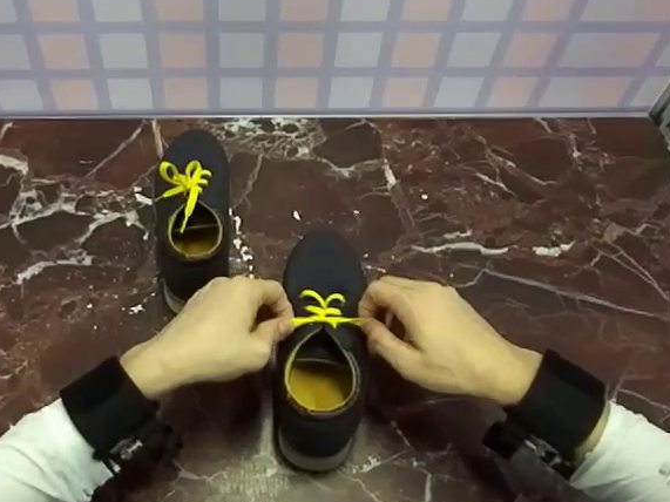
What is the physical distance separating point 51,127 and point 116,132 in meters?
0.09

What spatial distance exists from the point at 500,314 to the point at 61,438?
1.564ft

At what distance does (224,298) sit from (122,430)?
0.13 m

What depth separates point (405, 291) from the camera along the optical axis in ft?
1.84

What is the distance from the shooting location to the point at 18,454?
0.41 m

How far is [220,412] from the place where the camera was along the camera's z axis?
23.20 inches

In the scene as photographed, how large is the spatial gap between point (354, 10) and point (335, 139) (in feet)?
0.54

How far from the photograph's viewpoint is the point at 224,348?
0.48 meters

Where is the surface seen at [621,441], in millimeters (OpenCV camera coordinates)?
(209, 141, 491)

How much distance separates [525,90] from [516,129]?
6.9cm

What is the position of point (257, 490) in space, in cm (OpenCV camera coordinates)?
(-7.1, 21.8, 55.4)

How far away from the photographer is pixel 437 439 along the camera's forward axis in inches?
24.15

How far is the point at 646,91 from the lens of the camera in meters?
0.96

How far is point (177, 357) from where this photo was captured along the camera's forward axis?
46.6cm

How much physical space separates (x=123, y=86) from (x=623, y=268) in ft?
2.22

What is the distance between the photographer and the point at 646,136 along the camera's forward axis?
92.1cm

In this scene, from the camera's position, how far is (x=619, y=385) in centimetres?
68.0

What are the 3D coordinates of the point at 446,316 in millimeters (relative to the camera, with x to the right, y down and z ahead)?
(91, 55, 539)
